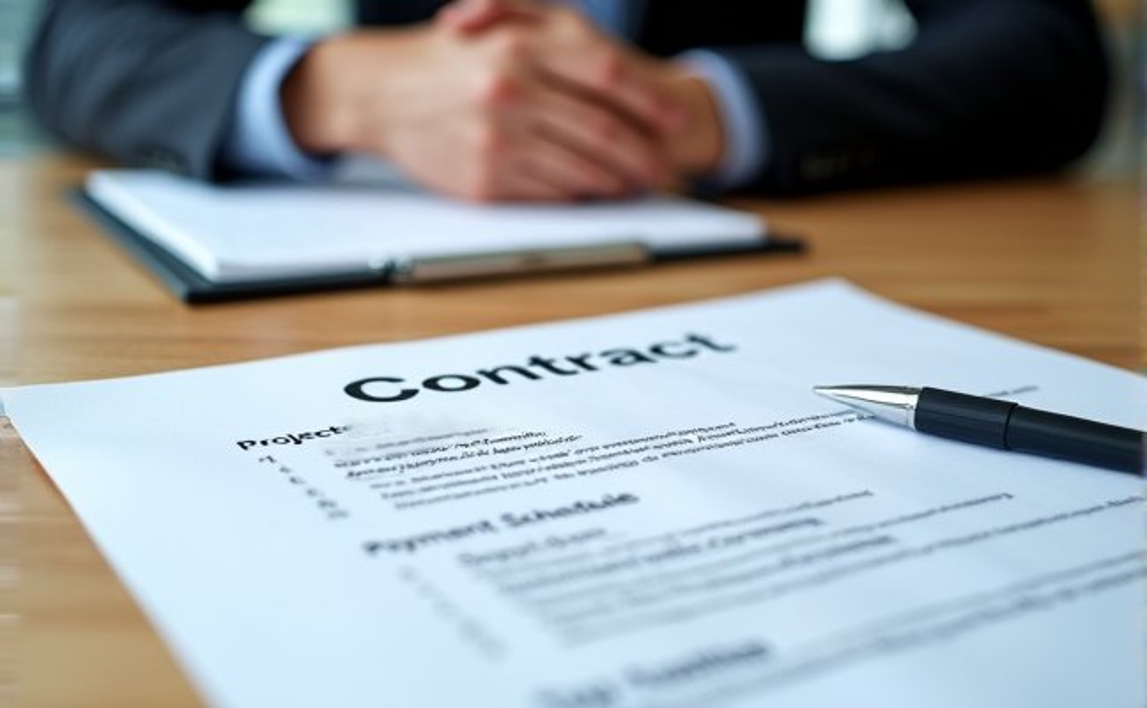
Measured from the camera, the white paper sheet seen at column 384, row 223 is 712 millimeters away.
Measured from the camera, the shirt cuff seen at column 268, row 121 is 798 millimeters away.
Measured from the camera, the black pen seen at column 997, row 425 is 494 millimeters away.
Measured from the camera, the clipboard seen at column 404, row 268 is 653 millimeters away.
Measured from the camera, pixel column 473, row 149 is 762 millimeters away.
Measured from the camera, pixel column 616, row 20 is 1076 millimeters away.
